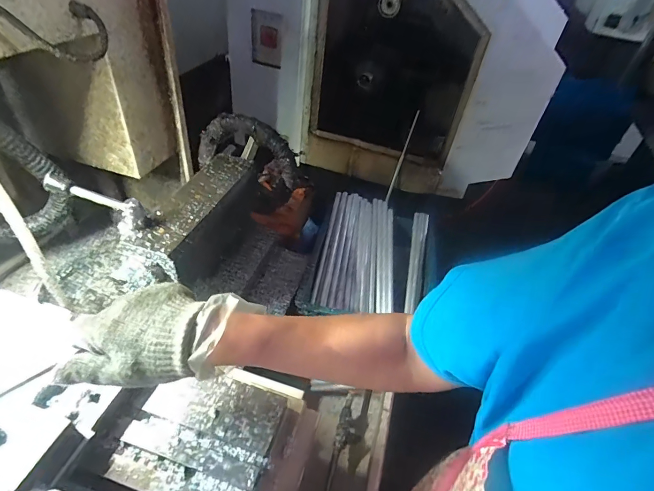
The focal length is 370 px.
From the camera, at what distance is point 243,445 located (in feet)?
1.349

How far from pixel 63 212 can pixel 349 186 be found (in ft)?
3.434

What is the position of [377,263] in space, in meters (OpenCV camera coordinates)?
(0.118, 0.042, 0.860)

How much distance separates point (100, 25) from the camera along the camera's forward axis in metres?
0.579

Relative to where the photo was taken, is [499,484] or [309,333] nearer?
[499,484]

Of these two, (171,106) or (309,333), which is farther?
(171,106)

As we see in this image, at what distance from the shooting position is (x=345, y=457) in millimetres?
687

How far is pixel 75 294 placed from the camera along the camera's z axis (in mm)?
887

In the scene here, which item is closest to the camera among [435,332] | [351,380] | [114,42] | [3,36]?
[435,332]

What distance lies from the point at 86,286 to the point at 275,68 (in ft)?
3.179

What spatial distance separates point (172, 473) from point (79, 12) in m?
0.666

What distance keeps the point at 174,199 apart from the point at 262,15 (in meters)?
1.052

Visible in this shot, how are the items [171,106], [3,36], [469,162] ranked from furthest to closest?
[469,162], [171,106], [3,36]

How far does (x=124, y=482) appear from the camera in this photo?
1.217 feet

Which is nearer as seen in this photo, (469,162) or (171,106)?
(171,106)

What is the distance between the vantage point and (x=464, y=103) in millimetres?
1179

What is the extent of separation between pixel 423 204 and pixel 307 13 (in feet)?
2.586

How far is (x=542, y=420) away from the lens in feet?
0.805

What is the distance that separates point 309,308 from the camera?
67.8 centimetres

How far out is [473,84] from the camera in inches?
43.92

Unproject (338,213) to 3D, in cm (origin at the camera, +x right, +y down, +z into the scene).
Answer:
(2.6, -7.5, 87.4)

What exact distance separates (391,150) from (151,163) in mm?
908

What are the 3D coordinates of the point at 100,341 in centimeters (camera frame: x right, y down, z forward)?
(-20.1, 8.5, 32.8)
